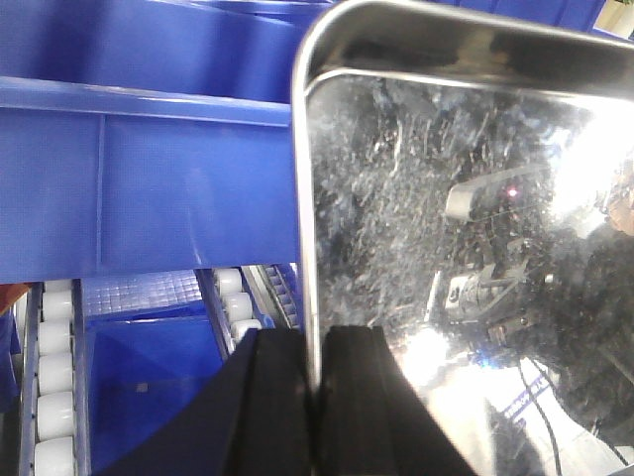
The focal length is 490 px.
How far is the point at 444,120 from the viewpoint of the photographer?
15.9cm

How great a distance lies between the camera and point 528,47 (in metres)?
0.164

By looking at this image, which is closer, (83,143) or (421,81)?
(421,81)

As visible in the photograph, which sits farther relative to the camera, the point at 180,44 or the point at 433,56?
the point at 180,44

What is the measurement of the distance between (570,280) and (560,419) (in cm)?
4.9

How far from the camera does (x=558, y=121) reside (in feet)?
0.589

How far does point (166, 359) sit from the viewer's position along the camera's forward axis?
1.187 meters

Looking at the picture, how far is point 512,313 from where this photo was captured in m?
0.166

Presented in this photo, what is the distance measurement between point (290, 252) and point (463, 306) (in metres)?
0.361

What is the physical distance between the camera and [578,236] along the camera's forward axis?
183 millimetres

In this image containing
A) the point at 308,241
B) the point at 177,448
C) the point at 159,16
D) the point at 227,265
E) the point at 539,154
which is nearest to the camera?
the point at 177,448

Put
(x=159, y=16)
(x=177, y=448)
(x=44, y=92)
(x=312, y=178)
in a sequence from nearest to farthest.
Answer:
(x=177, y=448), (x=312, y=178), (x=44, y=92), (x=159, y=16)

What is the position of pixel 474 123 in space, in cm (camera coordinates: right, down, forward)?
(5.6, -3.1, 16.4)

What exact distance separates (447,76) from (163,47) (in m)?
0.543

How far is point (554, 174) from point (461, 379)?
0.263 feet

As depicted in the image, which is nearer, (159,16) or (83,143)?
(83,143)

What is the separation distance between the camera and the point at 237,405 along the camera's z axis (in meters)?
0.080

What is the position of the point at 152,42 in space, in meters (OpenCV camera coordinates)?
(-0.191, -0.218, 0.613)

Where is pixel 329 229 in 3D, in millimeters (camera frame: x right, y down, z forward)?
(7, 3, 143)

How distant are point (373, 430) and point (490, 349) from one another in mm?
99

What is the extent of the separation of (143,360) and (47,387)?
0.841 metres

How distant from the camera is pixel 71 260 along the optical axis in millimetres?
405

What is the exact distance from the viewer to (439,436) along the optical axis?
0.244ft
